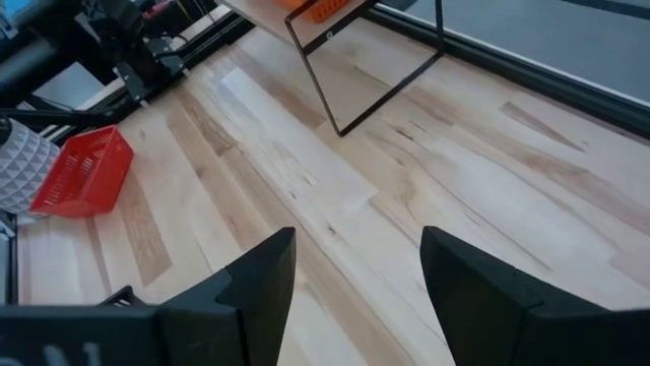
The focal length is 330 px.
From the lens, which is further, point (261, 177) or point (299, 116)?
point (299, 116)

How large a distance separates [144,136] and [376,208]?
481 mm

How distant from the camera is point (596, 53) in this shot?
1.425m

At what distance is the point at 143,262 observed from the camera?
454 mm

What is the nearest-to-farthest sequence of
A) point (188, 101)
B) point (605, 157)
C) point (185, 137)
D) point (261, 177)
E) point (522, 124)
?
point (605, 157), point (522, 124), point (261, 177), point (185, 137), point (188, 101)

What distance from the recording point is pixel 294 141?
1.604ft

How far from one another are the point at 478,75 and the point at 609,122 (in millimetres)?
158

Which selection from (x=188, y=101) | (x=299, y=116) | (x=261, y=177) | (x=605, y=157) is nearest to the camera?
(x=605, y=157)

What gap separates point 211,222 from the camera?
0.455 metres

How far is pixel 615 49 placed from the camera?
4.611ft

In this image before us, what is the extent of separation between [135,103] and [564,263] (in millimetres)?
758

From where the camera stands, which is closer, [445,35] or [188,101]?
[445,35]

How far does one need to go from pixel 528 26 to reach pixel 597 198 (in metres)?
1.709

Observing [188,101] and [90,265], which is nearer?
[90,265]

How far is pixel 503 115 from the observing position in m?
0.400

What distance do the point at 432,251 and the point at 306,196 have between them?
13.29 inches

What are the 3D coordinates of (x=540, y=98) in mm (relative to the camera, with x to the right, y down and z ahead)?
(257, -105, 397)

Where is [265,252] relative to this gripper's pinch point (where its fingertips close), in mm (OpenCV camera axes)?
(-27, -1, -25)

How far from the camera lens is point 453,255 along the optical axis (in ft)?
0.272

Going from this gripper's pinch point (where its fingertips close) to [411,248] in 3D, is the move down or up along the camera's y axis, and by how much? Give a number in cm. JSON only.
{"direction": "down", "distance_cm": 4.8}

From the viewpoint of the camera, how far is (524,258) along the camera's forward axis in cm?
31.0

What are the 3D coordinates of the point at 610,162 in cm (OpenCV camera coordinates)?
(28.6, -2.3, 33.2)

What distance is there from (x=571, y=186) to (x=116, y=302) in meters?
0.506

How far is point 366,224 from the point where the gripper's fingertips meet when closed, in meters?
0.274

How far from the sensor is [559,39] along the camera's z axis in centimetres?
153.4

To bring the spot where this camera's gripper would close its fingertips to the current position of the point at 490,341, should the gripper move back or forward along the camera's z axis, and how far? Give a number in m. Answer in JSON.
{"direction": "back", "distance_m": 0.041}

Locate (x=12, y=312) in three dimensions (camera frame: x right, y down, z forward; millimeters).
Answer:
(-34, 14, 35)
